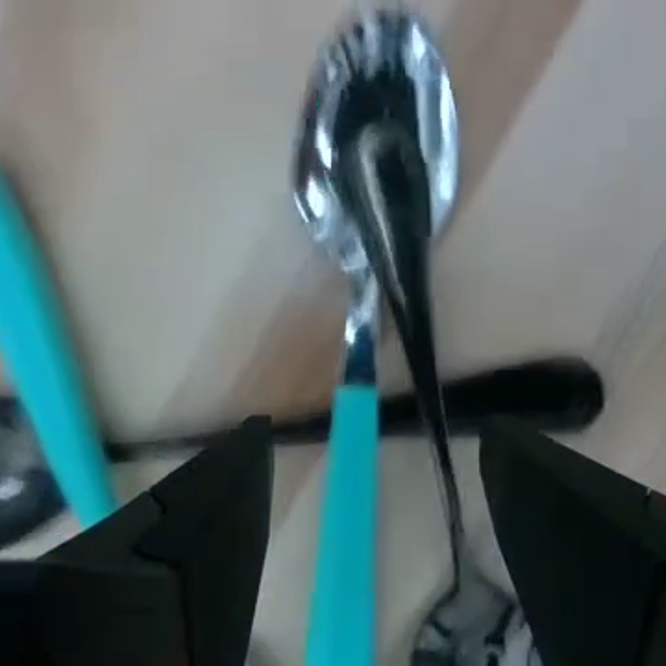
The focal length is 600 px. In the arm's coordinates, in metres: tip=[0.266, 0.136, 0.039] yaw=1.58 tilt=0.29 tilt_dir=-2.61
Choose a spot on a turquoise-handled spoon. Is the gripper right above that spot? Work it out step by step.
Turquoise-handled spoon: pixel (354, 463)
Going straight down, the gripper lands at: (388, 396)
Error right in the image ≈ -0.008 m
Error up in the image ≈ -0.014 m
Image right, in the arm's axes = (cos(yaw), sin(yaw)) = (cos(1.58), sin(1.58)) = (-0.009, 1.000)
Image up, in the arm's axes = (-sin(yaw), cos(yaw)) = (-1.000, -0.009)
Move = error right × image right + error up × image up = -0.008 × (-0.009, 1.000) + (-0.014) × (-1.000, -0.009) = (0.014, -0.008) m
Goal = tip + move = (0.266, 0.136) + (0.014, -0.008) = (0.280, 0.128) m
Distance to move = √(0.014² + (-0.008)²) = 0.016 m
Lined up (within 0.02 m)? 0.016 < 0.02, so yes
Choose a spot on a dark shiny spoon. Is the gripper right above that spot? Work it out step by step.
Dark shiny spoon: pixel (413, 315)
Going straight down, the gripper lands at: (388, 396)
Error right in the image ≈ 0.006 m
Error up in the image ≈ 0.022 m
Image right, in the arm's axes = (cos(yaw), sin(yaw)) = (cos(1.58), sin(1.58)) = (-0.009, 1.000)
Image up, in the arm's axes = (-sin(yaw), cos(yaw)) = (-1.000, -0.009)
Move = error right × image right + error up × image up = 0.006 × (-0.009, 1.000) + 0.022 × (-1.000, -0.009) = (-0.022, 0.006) m
Goal = tip + move = (0.266, 0.136) + (-0.022, 0.006) = (0.244, 0.142) m
Distance to move = √((-0.022)² + 0.006²) = 0.023 m
Lined up (within 0.02 m)? 0.023 ≥ 0.02, so no
